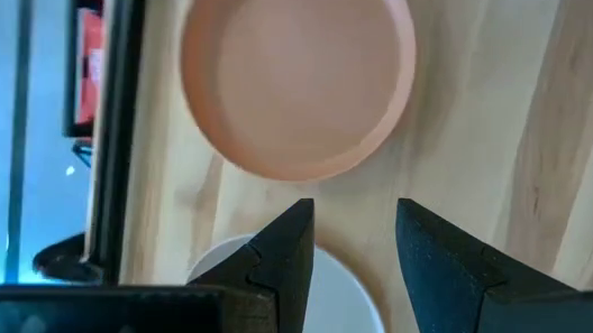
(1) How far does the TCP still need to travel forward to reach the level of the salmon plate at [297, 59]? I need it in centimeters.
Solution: 19.9 cm.
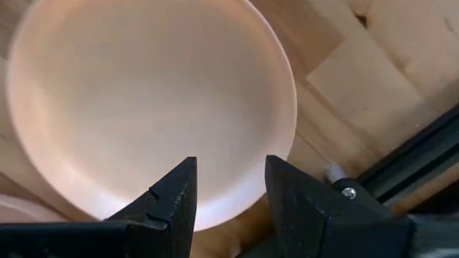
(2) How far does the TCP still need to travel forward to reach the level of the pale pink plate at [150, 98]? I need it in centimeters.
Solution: 8.4 cm.
